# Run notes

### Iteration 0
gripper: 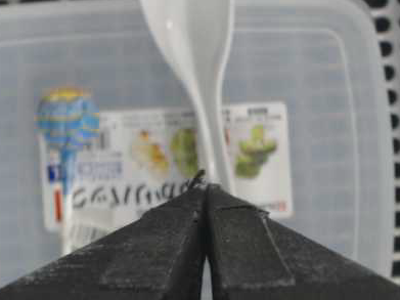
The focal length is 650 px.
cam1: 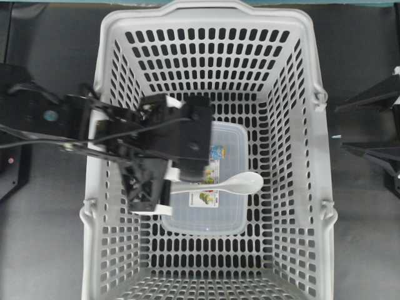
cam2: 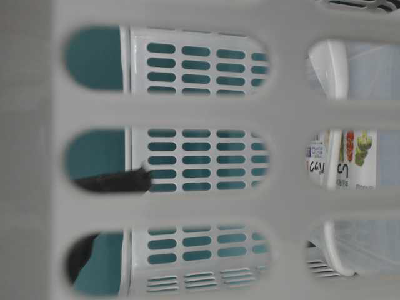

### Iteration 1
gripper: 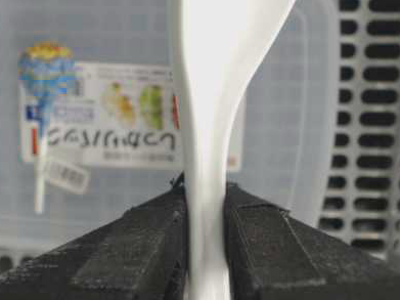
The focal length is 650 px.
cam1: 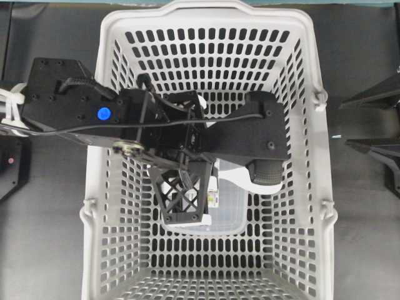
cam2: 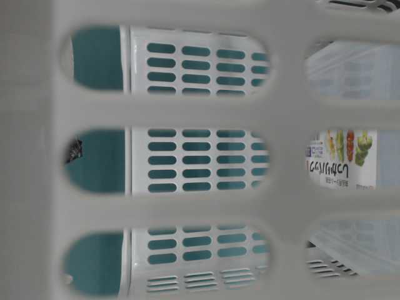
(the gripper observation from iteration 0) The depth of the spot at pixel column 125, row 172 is 11.8 inches.
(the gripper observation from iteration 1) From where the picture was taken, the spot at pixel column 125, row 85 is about 13.2 inches away.
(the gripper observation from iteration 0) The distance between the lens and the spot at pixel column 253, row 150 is 11.8 inches.
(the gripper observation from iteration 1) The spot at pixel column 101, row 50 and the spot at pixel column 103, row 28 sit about 0.4 inches from each other.
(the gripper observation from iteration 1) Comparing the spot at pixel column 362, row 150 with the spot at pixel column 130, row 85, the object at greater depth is the spot at pixel column 362, row 150.
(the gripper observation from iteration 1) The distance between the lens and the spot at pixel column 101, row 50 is 13.2 inches.
